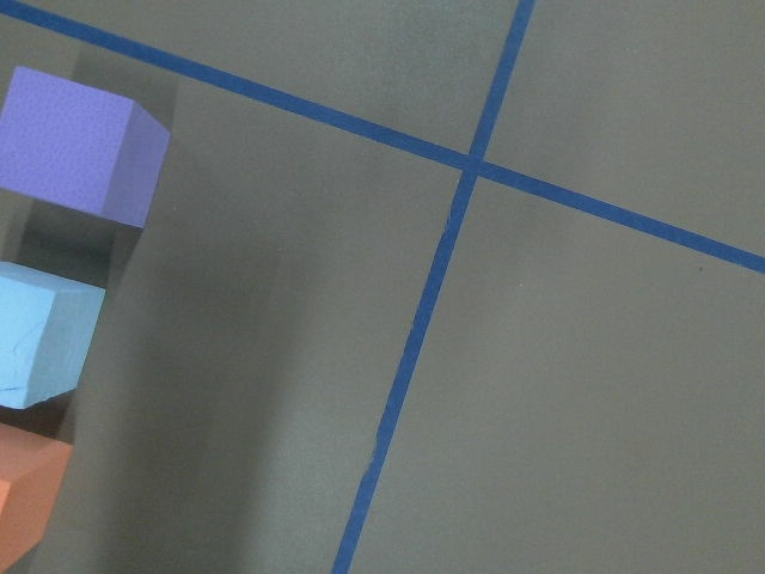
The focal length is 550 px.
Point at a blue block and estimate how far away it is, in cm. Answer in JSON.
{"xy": [49, 311], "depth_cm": 27.7}
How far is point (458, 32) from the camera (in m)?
0.347
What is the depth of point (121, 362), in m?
0.334
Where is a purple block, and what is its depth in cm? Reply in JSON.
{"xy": [84, 148], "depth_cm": 27.4}
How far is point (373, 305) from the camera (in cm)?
34.4
